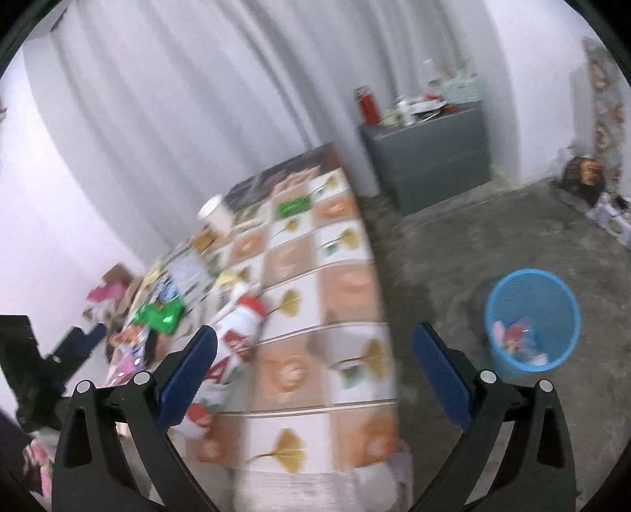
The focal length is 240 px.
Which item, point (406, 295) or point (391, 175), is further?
point (391, 175)

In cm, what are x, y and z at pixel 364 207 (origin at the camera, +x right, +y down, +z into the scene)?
(27.9, -28.2, 126.1)

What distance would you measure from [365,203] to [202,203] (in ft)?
3.070

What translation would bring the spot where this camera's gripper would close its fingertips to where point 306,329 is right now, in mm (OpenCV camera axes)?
(-9, 46, 155)

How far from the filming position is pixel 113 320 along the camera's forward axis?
3.306ft

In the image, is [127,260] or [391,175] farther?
[127,260]

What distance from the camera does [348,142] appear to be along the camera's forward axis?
106.3 cm

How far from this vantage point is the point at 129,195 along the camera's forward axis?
1.182m

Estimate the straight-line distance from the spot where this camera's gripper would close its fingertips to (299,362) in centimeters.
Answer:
14.8

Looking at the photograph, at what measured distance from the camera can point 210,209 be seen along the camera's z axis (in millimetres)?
544

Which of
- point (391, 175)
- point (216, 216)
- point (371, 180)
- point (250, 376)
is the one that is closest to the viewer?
point (250, 376)

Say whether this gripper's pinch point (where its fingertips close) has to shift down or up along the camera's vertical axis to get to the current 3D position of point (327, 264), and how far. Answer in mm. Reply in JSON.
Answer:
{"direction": "up", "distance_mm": 30}

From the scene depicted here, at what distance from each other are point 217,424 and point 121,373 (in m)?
0.273

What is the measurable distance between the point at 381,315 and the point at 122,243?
1427 millimetres

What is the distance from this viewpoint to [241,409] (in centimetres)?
23.5

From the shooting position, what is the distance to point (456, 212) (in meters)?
0.944

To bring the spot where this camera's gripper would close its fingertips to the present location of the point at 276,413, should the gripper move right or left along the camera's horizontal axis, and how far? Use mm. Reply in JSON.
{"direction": "left", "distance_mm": 39}

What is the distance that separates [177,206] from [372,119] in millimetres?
1184

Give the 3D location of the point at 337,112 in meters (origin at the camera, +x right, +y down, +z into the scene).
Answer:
(0.113, -0.672, 0.955)

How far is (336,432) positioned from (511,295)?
562mm

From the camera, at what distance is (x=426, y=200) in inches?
40.10

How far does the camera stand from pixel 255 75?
0.810 meters

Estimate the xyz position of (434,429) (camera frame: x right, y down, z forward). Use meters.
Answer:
(0.317, 0.440, 0.458)

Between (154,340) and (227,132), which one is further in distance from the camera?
(227,132)

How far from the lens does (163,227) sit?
1.369m

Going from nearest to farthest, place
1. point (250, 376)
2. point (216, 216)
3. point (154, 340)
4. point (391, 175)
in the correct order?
point (250, 376)
point (154, 340)
point (216, 216)
point (391, 175)

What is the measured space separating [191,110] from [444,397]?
1.364 m
